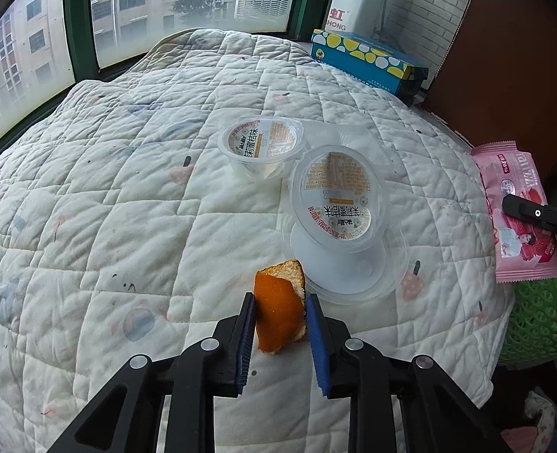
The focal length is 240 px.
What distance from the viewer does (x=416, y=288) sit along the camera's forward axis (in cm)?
15.6

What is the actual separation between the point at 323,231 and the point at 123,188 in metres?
0.17

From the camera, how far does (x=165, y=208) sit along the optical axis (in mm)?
168

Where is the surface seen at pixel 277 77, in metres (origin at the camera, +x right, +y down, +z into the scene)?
(-0.002, -0.241, 0.329)

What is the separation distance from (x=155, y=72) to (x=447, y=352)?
55.1 centimetres

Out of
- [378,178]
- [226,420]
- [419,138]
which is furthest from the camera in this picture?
[419,138]

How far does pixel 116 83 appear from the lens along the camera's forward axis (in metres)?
0.29

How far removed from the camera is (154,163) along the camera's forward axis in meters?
0.19

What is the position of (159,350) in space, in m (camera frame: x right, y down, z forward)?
(-0.070, 0.072, 0.113)

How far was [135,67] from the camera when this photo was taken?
33.0 centimetres

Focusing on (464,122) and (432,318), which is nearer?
(432,318)

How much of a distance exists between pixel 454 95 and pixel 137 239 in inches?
21.86

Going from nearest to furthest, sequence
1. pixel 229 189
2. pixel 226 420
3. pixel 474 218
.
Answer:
pixel 226 420
pixel 229 189
pixel 474 218

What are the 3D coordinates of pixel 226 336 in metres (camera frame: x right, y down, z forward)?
(-0.020, 0.042, 0.083)

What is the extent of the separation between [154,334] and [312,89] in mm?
359

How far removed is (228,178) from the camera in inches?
7.52

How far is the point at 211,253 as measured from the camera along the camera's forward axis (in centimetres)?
15.3

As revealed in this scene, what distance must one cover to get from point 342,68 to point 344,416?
545 mm

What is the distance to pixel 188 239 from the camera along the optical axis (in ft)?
0.51

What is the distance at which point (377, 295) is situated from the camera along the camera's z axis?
0.15m

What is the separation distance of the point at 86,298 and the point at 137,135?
0.18 metres

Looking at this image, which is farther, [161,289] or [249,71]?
[249,71]

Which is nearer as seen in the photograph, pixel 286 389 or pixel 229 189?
pixel 286 389
